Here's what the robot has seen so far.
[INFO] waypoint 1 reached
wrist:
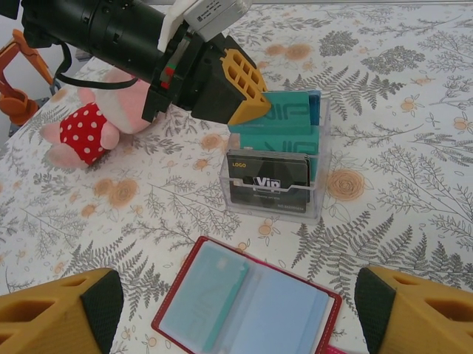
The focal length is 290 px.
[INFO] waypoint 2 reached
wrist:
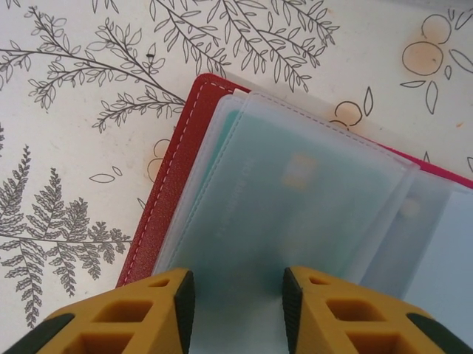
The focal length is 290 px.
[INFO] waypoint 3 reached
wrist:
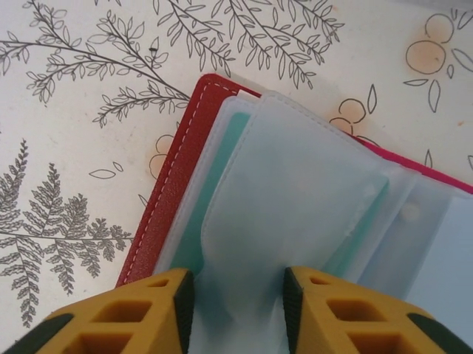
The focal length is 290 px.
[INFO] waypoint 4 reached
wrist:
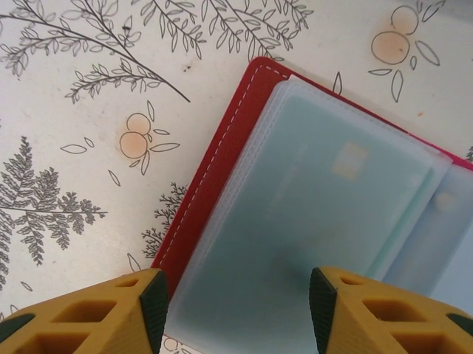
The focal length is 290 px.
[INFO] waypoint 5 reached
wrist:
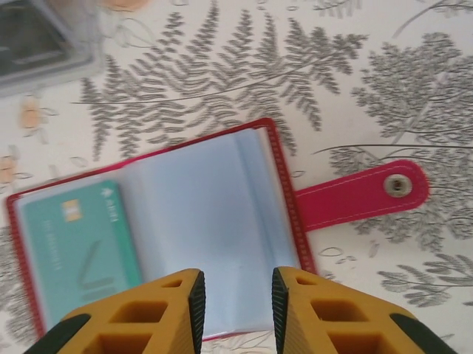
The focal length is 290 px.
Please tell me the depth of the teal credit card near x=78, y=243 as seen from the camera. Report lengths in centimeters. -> It's 15.8 cm away.
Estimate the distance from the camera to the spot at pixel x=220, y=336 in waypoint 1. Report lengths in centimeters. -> Maybe 26.2 cm.
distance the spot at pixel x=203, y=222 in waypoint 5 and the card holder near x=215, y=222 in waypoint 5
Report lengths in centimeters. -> The distance is about 0.6 cm.
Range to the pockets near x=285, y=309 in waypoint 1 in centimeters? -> Approximately 25.8 cm.
